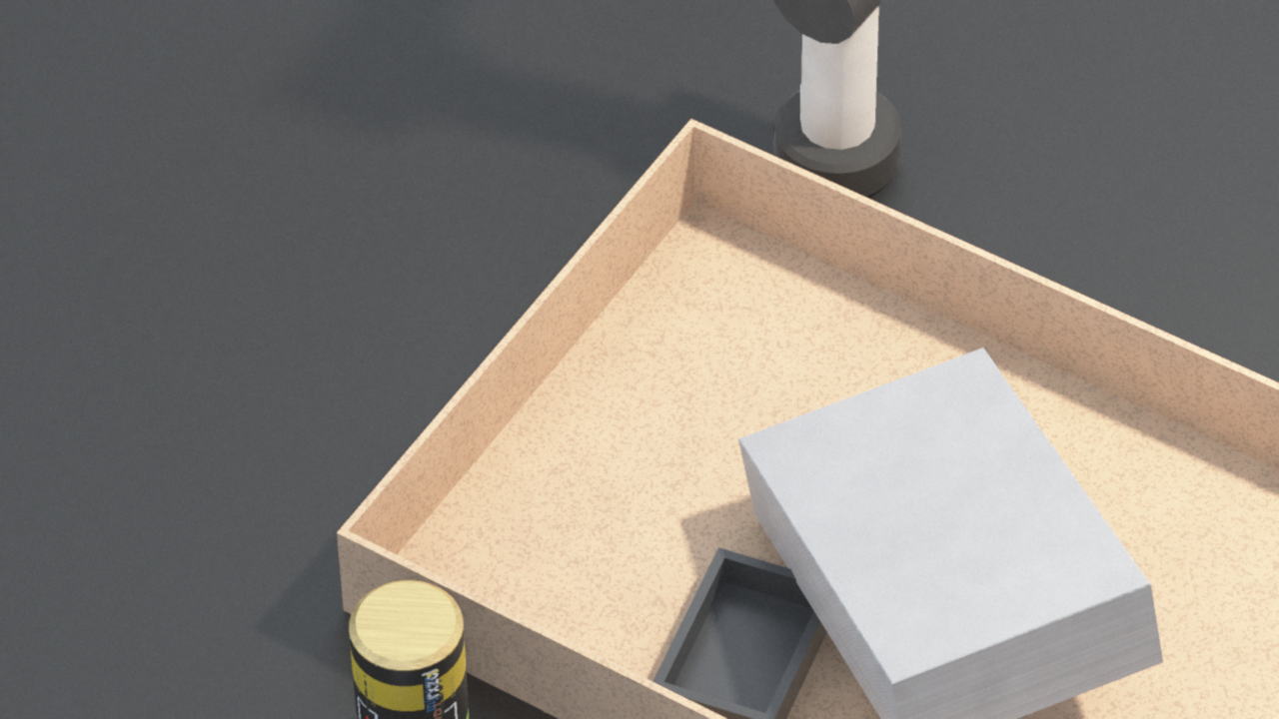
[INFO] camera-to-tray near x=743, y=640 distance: 3.19 m
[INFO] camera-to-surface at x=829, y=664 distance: 3.18 m
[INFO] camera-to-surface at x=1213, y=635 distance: 3.19 m
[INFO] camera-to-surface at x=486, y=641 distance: 3.15 m
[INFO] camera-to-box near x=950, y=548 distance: 3.10 m
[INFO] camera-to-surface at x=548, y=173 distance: 3.45 m
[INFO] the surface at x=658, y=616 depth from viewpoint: 3.21 m
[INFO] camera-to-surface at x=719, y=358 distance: 3.34 m
